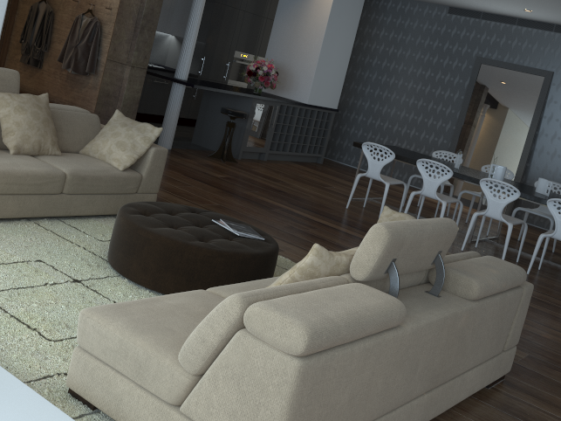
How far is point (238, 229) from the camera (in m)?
4.962
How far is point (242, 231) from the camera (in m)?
4.966
